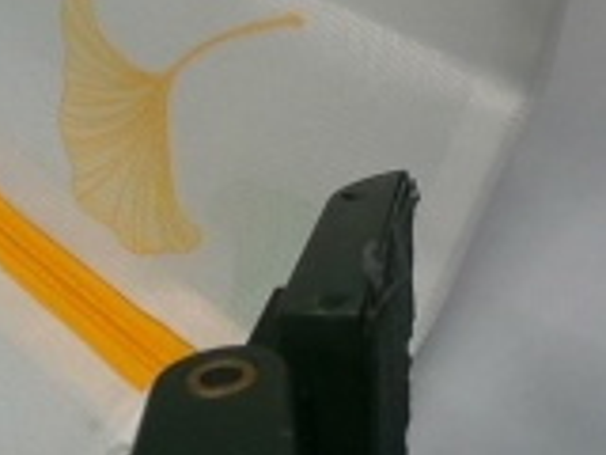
Q1. Depth of the spot at (566, 430) from the viewer?
A1. Approximately 15.2 cm.

Q2. What distance separates the spot at (570, 316) from the spot at (585, 388)?
A2. It comes to 1.5 cm.

Q3. I want to know how far the spot at (566, 259) is from the camera.
A3. 16.7 cm or so.

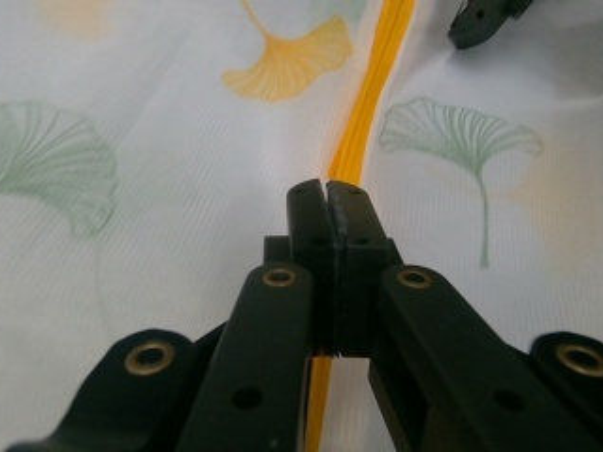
Q4. Depth of the spot at (4, 285) from the viewer?
A4. Approximately 11.8 cm.

Q5. What distance separates the spot at (309, 57) from the spot at (80, 130)?
A5. It comes to 8.7 cm.

Q6. I want to know how far the spot at (119, 375) is from the camera.
A6. 5.7 cm or so.

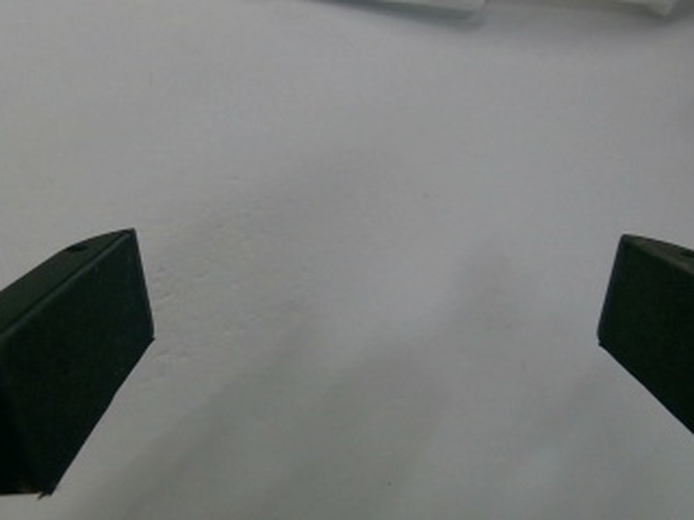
Q7. Depth of the spot at (120, 276) from the viewer?
A7. Approximately 8.3 cm.

Q8. What distance separates the spot at (423, 98) from the spot at (406, 369)?
A8. It comes to 11.0 cm.

Q9. I want to know how far the spot at (322, 159) is from the camera.
A9. 16.9 cm or so.

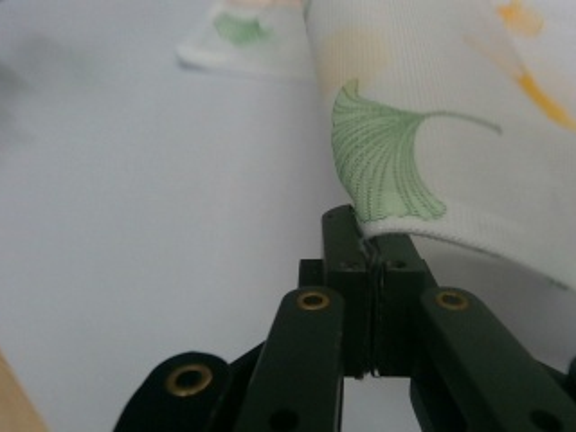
Q10. Depth of the spot at (26, 152) from the viewer?
A10. Approximately 29.2 cm.

Q11. What distance separates the spot at (269, 301) from the spot at (218, 398)?
A11. It comes to 14.1 cm.

Q12. I want to know how far the spot at (218, 398) is from the camera.
A12. 5.3 cm or so.

